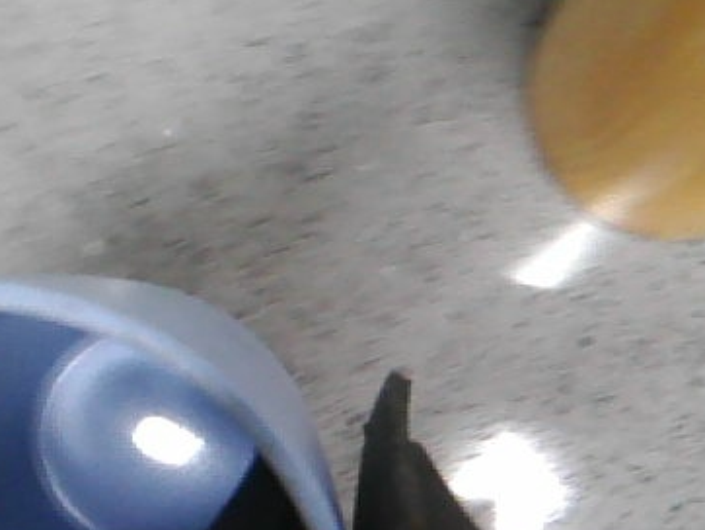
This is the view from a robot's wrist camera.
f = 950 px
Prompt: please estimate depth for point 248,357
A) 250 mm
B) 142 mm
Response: B

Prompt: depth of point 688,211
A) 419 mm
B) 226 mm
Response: B

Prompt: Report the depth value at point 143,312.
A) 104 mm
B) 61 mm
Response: A

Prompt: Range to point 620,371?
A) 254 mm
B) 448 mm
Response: A

